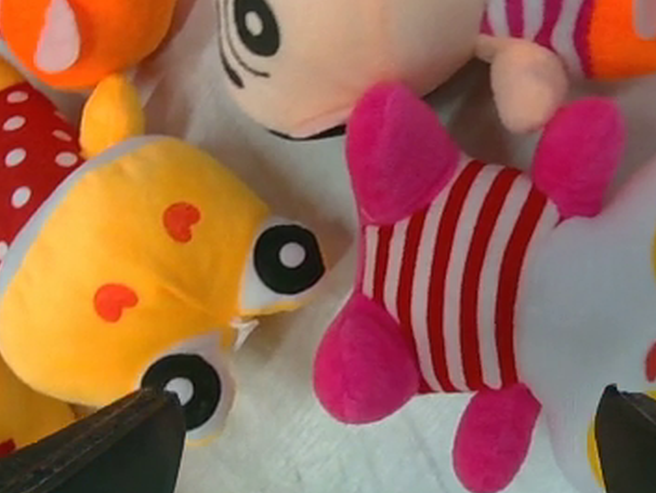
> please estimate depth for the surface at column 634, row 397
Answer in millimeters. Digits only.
128
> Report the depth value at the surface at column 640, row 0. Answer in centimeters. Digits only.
21
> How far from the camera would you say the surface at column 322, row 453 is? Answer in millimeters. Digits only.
322
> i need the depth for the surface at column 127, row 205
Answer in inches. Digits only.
10
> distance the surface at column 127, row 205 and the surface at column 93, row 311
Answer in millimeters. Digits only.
39
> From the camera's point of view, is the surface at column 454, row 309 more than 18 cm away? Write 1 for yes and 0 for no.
1
